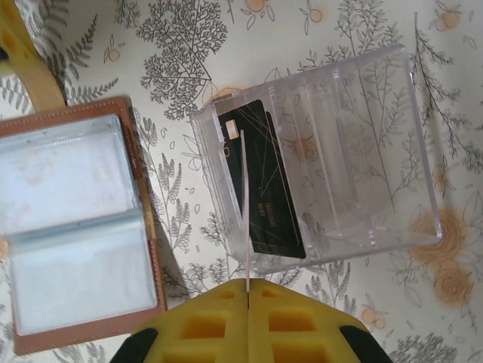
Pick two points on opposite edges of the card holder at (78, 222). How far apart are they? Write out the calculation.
True span ≈ 15.6 cm
Edges: (59, 109), (91, 339)
Apparent span = √((91 − 59)² + (339 − 109)²) = 232 px
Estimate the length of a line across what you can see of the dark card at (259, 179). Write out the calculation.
True span ≈ 9.1 cm
Edges: (240, 107), (279, 255)
Apparent span = √((279 − 240)² + (255 − 107)²) = 153 px
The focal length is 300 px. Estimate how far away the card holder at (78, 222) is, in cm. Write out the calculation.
Depth = focal length × true span ÷ apparent span = 300 × 15.6 ÷ 232 = 20.2 cm
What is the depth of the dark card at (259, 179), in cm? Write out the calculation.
Depth = focal length × true span ÷ apparent span = 300 × 9.1 ÷ 153 = 17.8 cm
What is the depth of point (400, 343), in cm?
22.5
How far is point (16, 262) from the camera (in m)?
0.20
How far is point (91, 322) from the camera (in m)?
0.20
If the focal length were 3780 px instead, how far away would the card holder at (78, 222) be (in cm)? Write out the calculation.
Depth = focal length × true span ÷ apparent span = 3780 × 15.6 ÷ 232 = 254.2 cm
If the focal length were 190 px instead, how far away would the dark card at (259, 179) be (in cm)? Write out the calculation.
Depth = focal length × true span ÷ apparent span = 190 × 9.1 ÷ 153 = 11.3 cm
